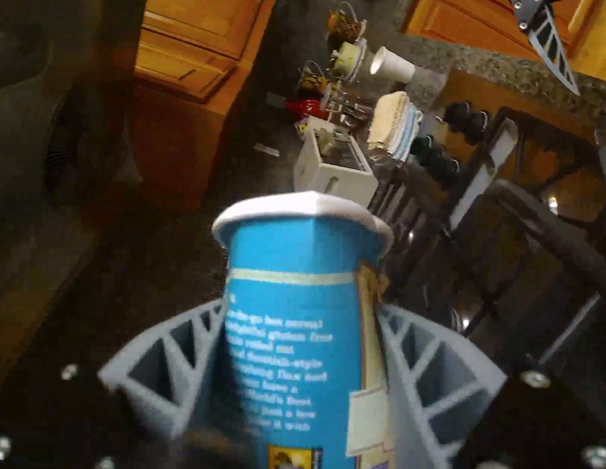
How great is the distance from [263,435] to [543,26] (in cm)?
29.6

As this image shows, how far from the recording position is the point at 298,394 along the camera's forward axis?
0.290 ft

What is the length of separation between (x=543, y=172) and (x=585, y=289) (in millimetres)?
176

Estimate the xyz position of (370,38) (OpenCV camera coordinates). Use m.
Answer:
(0.316, -0.903, 1.618)

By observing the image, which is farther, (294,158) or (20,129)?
(294,158)

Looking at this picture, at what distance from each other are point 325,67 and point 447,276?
1629 mm

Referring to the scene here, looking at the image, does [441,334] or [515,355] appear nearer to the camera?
[441,334]

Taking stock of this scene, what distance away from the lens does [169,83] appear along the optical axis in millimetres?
814

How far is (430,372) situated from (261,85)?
211.2 cm

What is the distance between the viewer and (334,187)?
1034mm

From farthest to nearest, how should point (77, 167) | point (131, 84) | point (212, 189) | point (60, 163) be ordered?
point (212, 189) → point (131, 84) → point (77, 167) → point (60, 163)

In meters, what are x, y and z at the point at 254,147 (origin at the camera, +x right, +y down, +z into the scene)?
(-0.196, -0.349, 1.486)

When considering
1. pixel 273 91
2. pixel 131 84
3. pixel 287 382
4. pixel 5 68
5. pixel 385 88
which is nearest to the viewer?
pixel 287 382

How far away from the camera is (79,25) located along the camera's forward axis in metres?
0.466

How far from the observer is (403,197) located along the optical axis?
33.18 inches

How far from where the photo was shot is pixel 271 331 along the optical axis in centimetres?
8.8

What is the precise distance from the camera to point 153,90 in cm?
79.2

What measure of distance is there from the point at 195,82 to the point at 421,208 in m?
0.633

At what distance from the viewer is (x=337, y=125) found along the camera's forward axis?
1.647m

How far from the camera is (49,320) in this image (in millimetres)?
519

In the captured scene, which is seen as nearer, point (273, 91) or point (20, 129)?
point (20, 129)

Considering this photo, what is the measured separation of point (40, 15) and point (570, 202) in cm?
67.4

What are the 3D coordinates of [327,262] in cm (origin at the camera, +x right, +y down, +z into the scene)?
(0.6, 0.7, 8.7)
